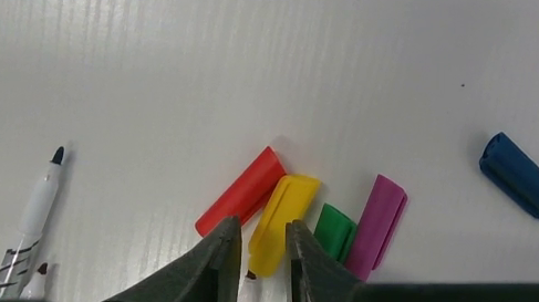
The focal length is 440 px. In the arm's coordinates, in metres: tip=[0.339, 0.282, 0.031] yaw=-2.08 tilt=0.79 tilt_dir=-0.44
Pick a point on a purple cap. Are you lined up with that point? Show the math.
Purple cap: at (380, 217)
Spot straight below the gripper: (273, 217)
Error right in the image ≈ 0.040 m
Error up in the image ≈ 0.000 m
Image right, in the arm's axes = (cos(yaw), sin(yaw)) = (cos(-2.08), sin(-2.08)) = (-0.487, -0.873)
Image up, in the arm's axes = (-sin(yaw), cos(yaw)) = (0.873, -0.487)
Move = error right × image right + error up × image up = 0.040 × (-0.487, -0.873) + 0.000 × (0.873, -0.487) = (-0.019, -0.035) m
Goal = tip + move = (0.339, 0.282) + (-0.019, -0.035) = (0.320, 0.247) m
Length of the move = √((-0.019)² + (-0.035)²) = 0.040 m
Lined up (within 0.02 m)? 0.040 ≥ 0.02, so no
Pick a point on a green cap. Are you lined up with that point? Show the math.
Green cap: at (335, 230)
Spot straight below the gripper: (273, 217)
Error right in the image ≈ 0.024 m
Error up in the image ≈ -0.005 m
Image right, in the arm's axes = (cos(yaw), sin(yaw)) = (cos(-2.08), sin(-2.08)) = (-0.487, -0.873)
Image up, in the arm's axes = (-sin(yaw), cos(yaw)) = (0.873, -0.487)
Move = error right × image right + error up × image up = 0.024 × (-0.487, -0.873) + (-0.005) × (0.873, -0.487) = (-0.016, -0.019) m
Goal = tip + move = (0.339, 0.282) + (-0.016, -0.019) = (0.323, 0.263) m
Length of the move = √((-0.016)² + (-0.019)²) = 0.025 m
Lined up (within 0.02 m)? 0.025 ≥ 0.02, so no
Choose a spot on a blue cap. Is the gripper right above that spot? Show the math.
Blue cap: at (508, 167)
Spot straight below the gripper: (273, 217)
Error right in the image ≈ 0.085 m
Error up in the image ≈ 0.020 m
Image right, in the arm's axes = (cos(yaw), sin(yaw)) = (cos(-2.08), sin(-2.08)) = (-0.487, -0.873)
Image up, in the arm's axes = (-sin(yaw), cos(yaw)) = (0.873, -0.487)
Move = error right × image right + error up × image up = 0.085 × (-0.487, -0.873) + 0.020 × (0.873, -0.487) = (-0.024, -0.084) m
Goal = tip + move = (0.339, 0.282) + (-0.024, -0.084) = (0.315, 0.198) m
Length of the move = √((-0.024)² + (-0.084)²) = 0.087 m
Lined up (within 0.02 m)? 0.087 ≥ 0.02, so no
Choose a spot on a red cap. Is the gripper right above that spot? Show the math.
Red cap: at (247, 195)
Spot straight below the gripper: (273, 217)
Error right in the image ≈ -0.010 m
Error up in the image ≈ 0.008 m
Image right, in the arm's axes = (cos(yaw), sin(yaw)) = (cos(-2.08), sin(-2.08)) = (-0.487, -0.873)
Image up, in the arm's axes = (-sin(yaw), cos(yaw)) = (0.873, -0.487)
Move = error right × image right + error up × image up = -0.010 × (-0.487, -0.873) + 0.008 × (0.873, -0.487) = (0.012, 0.005) m
Goal = tip + move = (0.339, 0.282) + (0.012, 0.005) = (0.351, 0.287) m
Length of the move = √(0.012² + 0.005²) = 0.013 m
Lined up (within 0.02 m)? 0.013 < 0.02, so yes
